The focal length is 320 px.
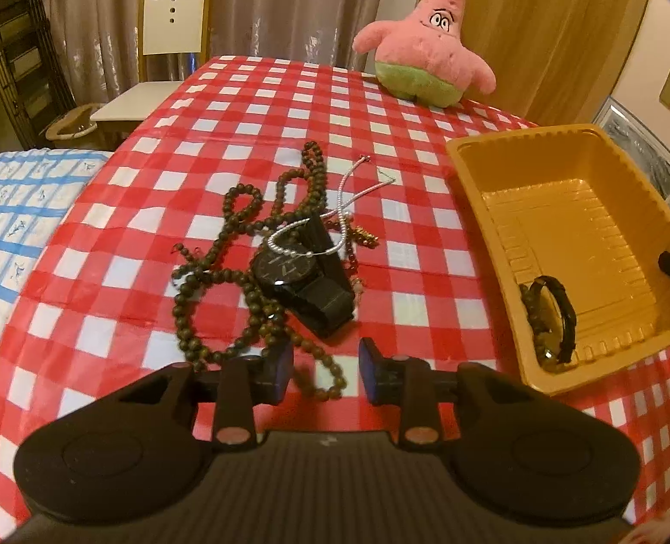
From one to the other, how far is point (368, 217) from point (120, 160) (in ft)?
0.872

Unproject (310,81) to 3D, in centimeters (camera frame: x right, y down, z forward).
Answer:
(-3.9, -30.7, 45.2)

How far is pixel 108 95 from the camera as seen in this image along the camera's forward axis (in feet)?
4.068

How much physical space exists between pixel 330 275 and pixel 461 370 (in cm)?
12.7

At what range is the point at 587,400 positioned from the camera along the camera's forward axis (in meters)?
0.197

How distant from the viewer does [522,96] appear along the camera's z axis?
51.6 centimetres

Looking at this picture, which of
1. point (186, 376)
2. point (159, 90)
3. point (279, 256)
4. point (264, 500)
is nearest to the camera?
point (264, 500)

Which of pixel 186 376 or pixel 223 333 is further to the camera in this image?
pixel 223 333

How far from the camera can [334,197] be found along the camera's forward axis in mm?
289

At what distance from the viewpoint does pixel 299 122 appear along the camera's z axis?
361 millimetres

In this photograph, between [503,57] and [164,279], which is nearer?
[164,279]

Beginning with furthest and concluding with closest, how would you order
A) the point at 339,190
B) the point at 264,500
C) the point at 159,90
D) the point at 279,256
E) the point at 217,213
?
1. the point at 159,90
2. the point at 339,190
3. the point at 217,213
4. the point at 279,256
5. the point at 264,500

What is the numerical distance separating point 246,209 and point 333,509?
235mm

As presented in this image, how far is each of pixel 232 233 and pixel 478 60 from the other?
0.473 metres

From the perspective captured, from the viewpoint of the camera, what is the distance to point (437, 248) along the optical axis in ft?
0.901

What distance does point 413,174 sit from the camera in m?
0.337

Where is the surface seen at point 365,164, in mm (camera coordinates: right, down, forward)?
(33, -115, 331)

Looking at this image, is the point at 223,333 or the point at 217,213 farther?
the point at 217,213

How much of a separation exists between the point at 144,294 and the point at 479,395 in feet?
0.683

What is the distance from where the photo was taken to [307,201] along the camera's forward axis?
269mm

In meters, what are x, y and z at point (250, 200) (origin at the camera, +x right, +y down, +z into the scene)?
(-0.073, -0.062, 0.266)

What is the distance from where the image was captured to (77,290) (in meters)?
0.181

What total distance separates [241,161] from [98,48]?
1695 millimetres
